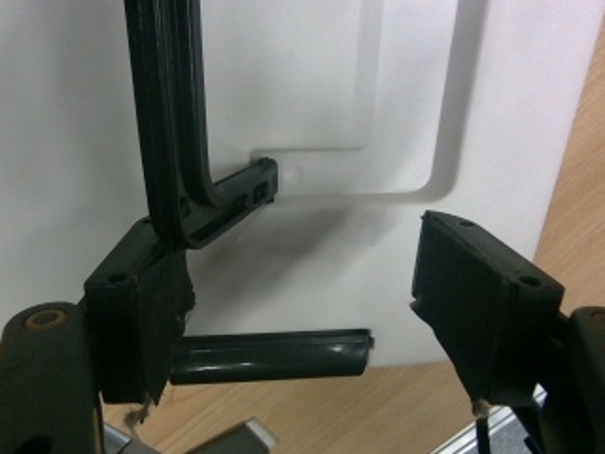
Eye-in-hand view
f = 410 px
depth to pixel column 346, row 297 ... 0.135 m
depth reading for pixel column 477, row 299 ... 0.081 m
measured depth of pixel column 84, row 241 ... 0.114 m
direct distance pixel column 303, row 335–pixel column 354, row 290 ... 0.023 m
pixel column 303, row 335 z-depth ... 0.137 m
